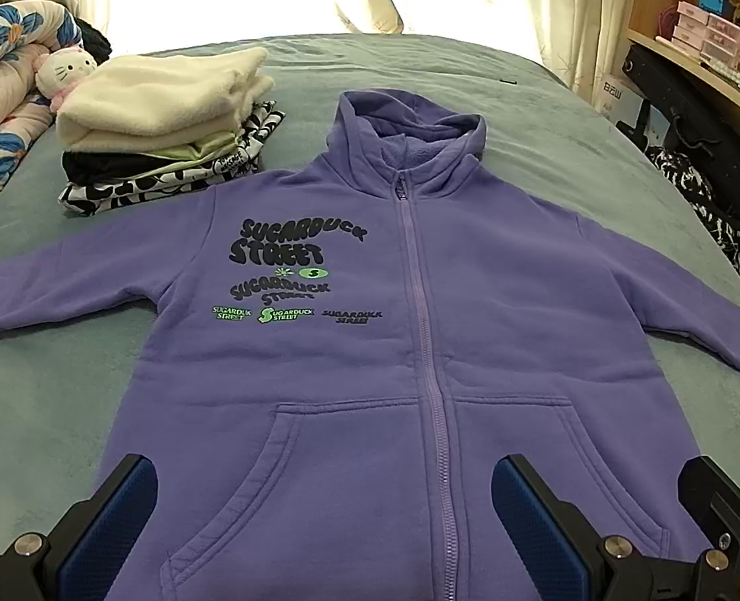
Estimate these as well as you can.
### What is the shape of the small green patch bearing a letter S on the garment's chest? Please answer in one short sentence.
The small green patch is oval.

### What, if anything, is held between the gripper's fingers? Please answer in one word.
Nothing

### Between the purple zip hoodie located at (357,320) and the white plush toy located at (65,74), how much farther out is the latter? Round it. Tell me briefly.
The white plush toy located at (65,74) sits 28 cm further back.

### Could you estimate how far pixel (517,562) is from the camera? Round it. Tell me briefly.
About 20 cm.

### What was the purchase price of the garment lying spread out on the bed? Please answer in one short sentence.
The purchase price cannot be determined from the photo.

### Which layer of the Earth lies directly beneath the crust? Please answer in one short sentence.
The mantle lies directly beneath the Earth's crust.

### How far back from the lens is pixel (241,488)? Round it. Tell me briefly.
Approximately 23 cm.

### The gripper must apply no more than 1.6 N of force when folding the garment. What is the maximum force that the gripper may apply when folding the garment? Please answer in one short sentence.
The gripper may apply at most 1.6 N of force.

